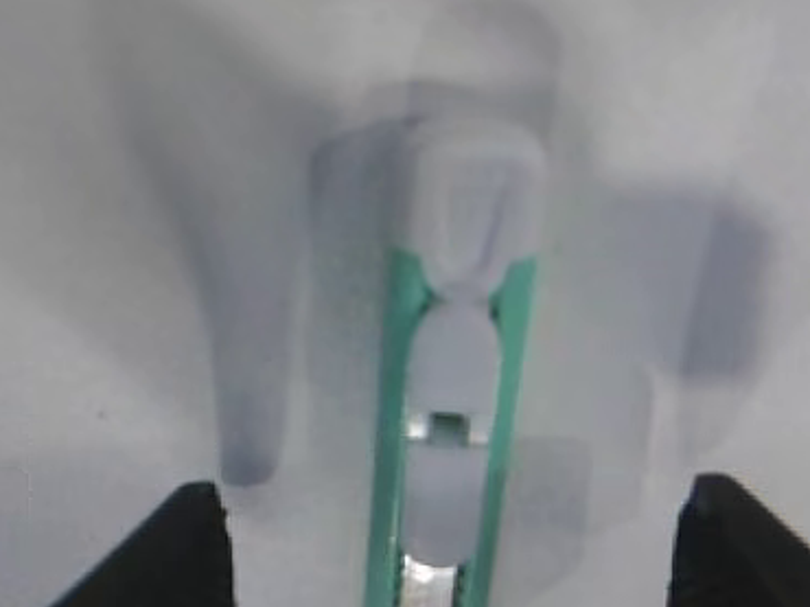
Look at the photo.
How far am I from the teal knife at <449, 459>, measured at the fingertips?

Right now, the teal knife at <449, 459> is 8 millimetres from the gripper tips.

